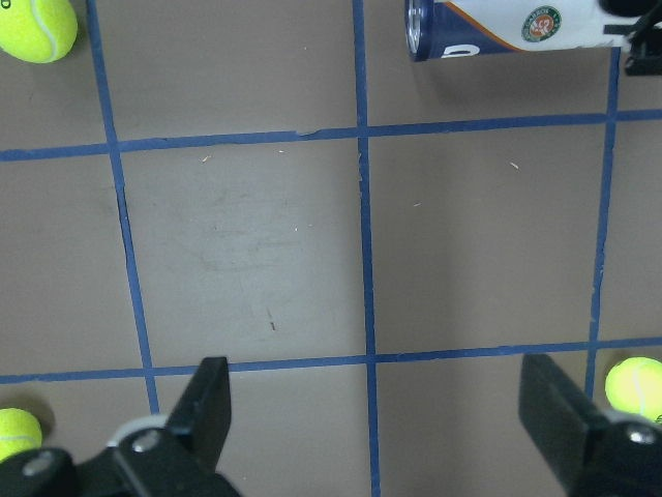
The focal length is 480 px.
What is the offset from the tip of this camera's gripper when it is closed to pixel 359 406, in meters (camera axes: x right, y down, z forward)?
(0.011, 0.139, 0.381)

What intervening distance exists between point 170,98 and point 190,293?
19.5 centimetres

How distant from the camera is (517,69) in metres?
0.457

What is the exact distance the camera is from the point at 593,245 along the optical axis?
499mm

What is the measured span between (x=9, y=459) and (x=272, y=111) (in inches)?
16.00

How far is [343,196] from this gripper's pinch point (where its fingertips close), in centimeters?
33.7

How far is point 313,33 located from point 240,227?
0.198 meters

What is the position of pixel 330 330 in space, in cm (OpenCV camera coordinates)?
(-1.0, 9.0, 51.8)

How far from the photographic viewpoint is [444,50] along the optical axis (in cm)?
39.8

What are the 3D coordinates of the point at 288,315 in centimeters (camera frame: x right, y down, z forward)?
(-5.5, 7.2, 51.4)

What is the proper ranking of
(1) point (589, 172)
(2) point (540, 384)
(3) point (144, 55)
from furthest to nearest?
(1) point (589, 172), (3) point (144, 55), (2) point (540, 384)

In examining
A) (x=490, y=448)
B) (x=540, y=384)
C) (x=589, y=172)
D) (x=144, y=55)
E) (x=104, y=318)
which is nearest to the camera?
(x=540, y=384)

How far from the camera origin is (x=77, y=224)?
48.6cm

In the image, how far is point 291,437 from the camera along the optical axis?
549mm

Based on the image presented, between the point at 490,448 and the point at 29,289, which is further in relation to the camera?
the point at 490,448

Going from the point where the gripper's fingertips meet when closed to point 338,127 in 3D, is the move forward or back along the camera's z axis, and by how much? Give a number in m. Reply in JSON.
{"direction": "forward", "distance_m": 0.308}

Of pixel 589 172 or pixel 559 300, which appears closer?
pixel 589 172

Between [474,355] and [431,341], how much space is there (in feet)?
0.165

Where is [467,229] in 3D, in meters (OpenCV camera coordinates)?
(0.130, -0.018, 0.493)

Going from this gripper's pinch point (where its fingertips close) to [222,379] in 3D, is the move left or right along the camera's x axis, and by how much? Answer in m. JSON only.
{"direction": "left", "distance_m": 0.044}

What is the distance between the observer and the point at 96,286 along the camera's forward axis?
0.503 meters

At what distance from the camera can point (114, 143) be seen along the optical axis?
0.468 metres

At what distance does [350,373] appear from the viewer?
53.1 centimetres

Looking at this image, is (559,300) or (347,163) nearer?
(347,163)

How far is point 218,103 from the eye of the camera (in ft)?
1.510

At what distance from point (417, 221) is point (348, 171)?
0.283ft

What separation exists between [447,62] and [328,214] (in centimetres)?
18.3
